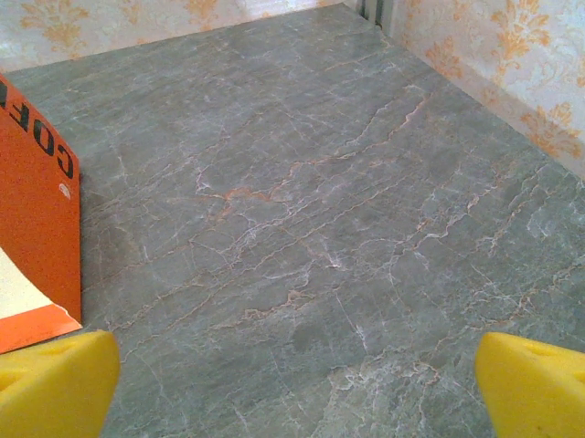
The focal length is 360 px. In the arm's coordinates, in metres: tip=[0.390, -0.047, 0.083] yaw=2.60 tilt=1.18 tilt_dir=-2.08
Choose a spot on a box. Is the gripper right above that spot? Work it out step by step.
Box: pixel (39, 166)
Spot straight below the gripper: (310, 414)
Gap right in the picture ≈ -0.139 m
Gap up in the picture ≈ 0.110 m
Picture right, in the arm's axes = (cos(yaw), sin(yaw)) = (cos(2.60), sin(2.60)) = (-0.857, 0.516)
Picture up, in the arm's axes = (-sin(yaw), cos(yaw)) = (-0.516, -0.857)
Move = gap right × picture right + gap up × picture up = -0.139 × (-0.857, 0.516) + 0.110 × (-0.516, -0.857) = (0.062, -0.166) m
Goal = tip + move = (0.390, -0.047) + (0.062, -0.166) = (0.452, -0.213) m
Length of the move = √(0.062² + (-0.166)²) = 0.177 m
Lined up (within 0.02 m)? 0.177 ≥ 0.02, so no
